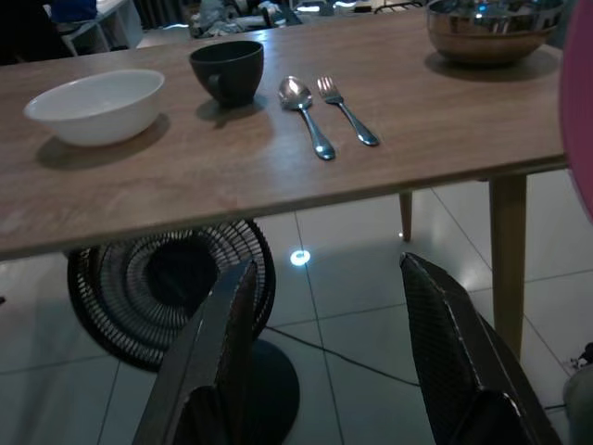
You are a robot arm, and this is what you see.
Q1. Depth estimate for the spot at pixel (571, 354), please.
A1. 1.022 m

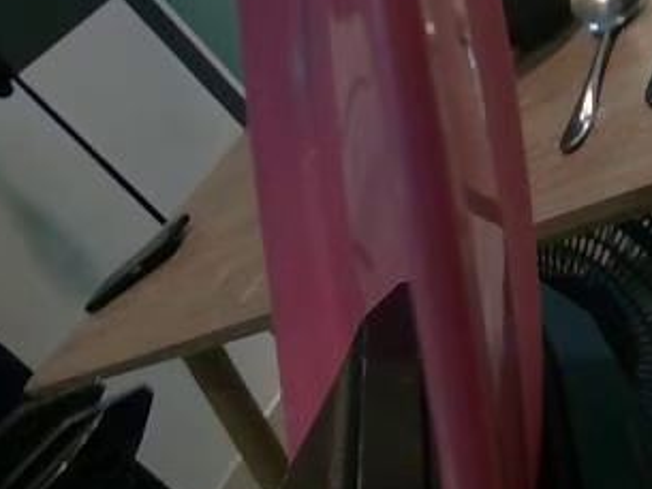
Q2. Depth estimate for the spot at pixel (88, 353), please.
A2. 0.801 m

